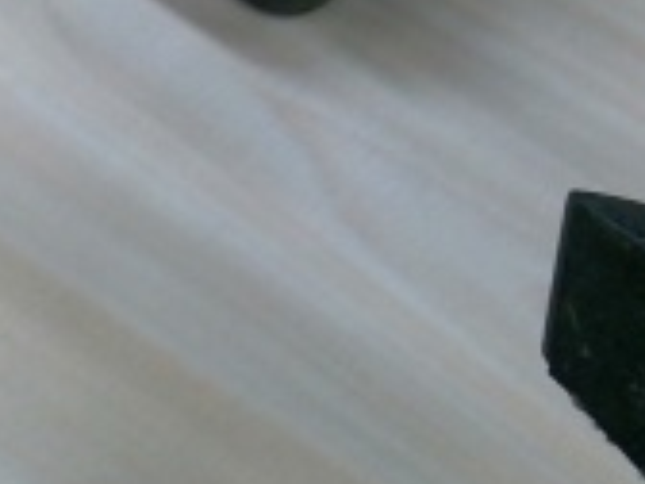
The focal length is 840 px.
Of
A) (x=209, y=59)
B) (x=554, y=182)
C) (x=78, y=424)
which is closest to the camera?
(x=78, y=424)

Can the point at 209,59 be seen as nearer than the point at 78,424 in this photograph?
No

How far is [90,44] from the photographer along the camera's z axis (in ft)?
0.692

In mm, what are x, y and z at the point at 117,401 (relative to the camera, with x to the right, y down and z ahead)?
(-50, 39, 201)

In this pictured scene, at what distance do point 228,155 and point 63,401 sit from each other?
2.94 inches

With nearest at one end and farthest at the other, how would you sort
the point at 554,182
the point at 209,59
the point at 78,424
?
the point at 78,424 < the point at 209,59 < the point at 554,182

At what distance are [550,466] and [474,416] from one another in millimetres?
22

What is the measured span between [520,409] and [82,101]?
136 millimetres

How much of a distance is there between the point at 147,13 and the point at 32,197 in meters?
0.059

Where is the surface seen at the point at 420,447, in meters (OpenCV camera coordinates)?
(0.023, 0.050, 0.219)

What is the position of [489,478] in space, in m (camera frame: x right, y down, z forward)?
(0.039, 0.058, 0.222)

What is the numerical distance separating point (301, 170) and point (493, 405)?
0.248 feet

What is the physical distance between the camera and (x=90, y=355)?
201 mm

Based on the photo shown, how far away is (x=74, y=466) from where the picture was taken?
0.196 m

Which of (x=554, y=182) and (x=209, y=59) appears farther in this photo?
(x=554, y=182)

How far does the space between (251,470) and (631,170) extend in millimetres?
130

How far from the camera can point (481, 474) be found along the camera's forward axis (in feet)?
0.727

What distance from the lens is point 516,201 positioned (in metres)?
0.235

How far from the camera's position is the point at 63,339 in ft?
0.655

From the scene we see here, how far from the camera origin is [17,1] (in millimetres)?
207

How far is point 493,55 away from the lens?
9.44 inches

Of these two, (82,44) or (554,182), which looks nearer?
(82,44)

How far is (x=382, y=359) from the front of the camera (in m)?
0.219
